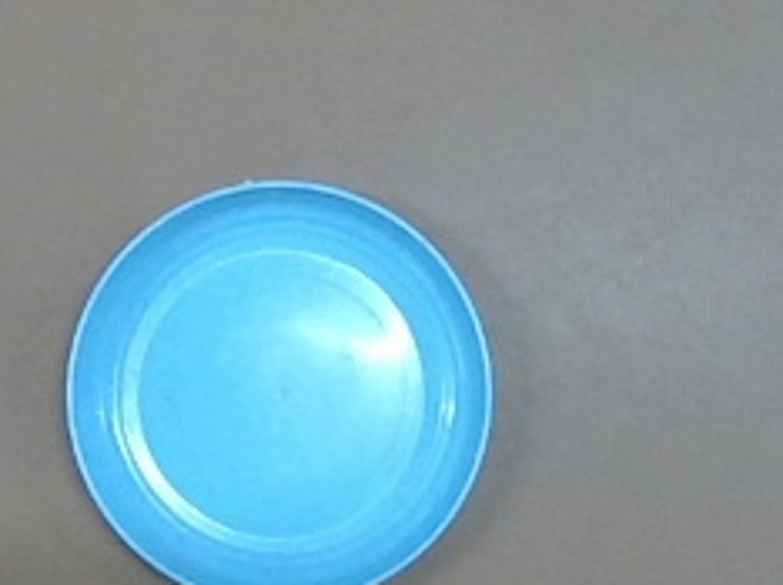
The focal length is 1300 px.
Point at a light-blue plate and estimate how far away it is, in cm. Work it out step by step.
Position in the image: (282, 382)
Opposite edges: (68, 394), (490, 394)
Apparent span = 490 - 68 = 422 px
True span ≈ 19.7 cm
Depth = focal length · true span / apparent span = 1300 · 19.7 / 422 = 60.7 cm
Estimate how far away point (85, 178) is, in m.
0.630
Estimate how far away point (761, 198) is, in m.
0.604
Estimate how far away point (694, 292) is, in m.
0.607
